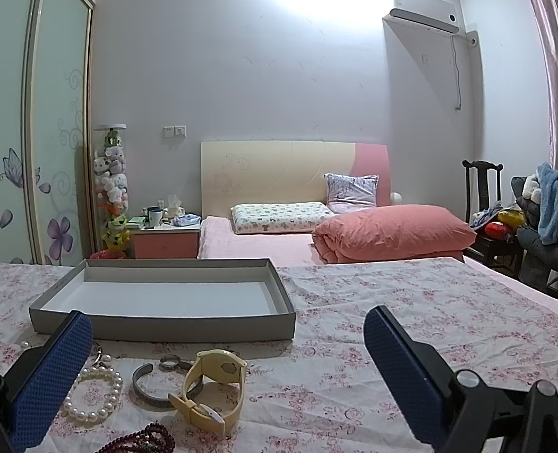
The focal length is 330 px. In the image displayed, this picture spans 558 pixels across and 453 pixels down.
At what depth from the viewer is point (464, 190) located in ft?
9.31

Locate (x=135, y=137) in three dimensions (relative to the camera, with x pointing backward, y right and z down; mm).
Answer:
(-2219, -1057, -673)

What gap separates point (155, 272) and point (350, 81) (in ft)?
7.99

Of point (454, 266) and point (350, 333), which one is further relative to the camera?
point (454, 266)

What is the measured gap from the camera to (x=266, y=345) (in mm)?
355

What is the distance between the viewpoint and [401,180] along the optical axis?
268.0 cm

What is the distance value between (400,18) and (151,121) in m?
2.34

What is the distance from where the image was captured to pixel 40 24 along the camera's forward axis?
47.92 inches

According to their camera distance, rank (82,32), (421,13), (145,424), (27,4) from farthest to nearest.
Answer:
(421,13) → (82,32) → (27,4) → (145,424)

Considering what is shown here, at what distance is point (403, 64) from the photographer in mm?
2507

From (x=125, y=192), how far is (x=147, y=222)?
0.28 m

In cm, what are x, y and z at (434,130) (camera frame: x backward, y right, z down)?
(-267.0, 144.8, -85.1)

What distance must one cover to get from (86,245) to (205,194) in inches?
38.74

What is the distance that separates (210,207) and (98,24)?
178.3cm

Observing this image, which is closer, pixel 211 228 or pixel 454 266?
pixel 454 266

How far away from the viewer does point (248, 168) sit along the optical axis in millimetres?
2363

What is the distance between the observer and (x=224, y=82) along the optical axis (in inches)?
89.44

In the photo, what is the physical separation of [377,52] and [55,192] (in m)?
2.69

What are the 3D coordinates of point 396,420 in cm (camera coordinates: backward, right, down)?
(-23.0, 10.5, 16.3)

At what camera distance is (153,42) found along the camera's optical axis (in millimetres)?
2097

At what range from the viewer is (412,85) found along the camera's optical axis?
2556 millimetres

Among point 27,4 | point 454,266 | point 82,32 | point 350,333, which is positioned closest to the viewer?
point 350,333

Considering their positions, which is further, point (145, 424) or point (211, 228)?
point (211, 228)
